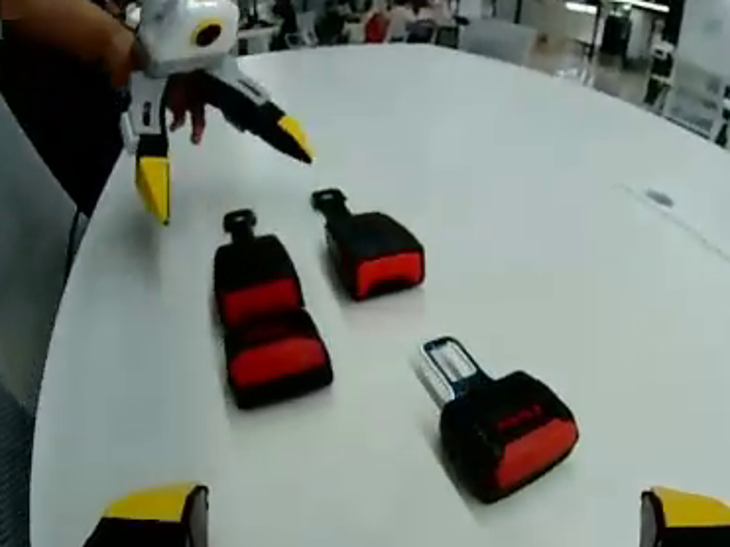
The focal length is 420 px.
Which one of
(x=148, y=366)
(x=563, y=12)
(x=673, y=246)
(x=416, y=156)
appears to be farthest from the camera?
(x=563, y=12)

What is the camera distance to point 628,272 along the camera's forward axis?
28.7cm

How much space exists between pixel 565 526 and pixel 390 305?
16.4 centimetres

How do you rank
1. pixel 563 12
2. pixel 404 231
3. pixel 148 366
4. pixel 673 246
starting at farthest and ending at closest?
pixel 563 12 > pixel 673 246 > pixel 404 231 > pixel 148 366

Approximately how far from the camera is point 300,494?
162 millimetres

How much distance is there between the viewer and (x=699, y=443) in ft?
0.53

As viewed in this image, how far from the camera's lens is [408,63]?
110.7 centimetres

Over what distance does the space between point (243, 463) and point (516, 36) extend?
1805mm

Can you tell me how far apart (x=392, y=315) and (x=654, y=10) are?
20.606 feet

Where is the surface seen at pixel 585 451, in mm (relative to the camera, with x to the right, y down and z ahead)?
(107, 87, 170)

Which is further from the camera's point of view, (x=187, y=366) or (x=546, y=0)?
(x=546, y=0)

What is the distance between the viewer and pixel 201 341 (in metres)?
0.24

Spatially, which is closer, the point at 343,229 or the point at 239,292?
the point at 239,292

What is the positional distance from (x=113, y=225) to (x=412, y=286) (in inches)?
11.96

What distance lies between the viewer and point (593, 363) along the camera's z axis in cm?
21.6

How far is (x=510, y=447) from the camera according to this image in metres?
0.15

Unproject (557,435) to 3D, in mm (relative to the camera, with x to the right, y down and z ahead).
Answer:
(79, 68, 151)

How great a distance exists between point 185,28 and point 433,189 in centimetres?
27.1

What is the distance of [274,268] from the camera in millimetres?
244

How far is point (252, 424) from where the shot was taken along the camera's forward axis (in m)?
0.19

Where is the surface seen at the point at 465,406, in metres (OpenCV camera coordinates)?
(0.042, 0.057, 0.169)

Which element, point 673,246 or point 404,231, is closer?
point 404,231
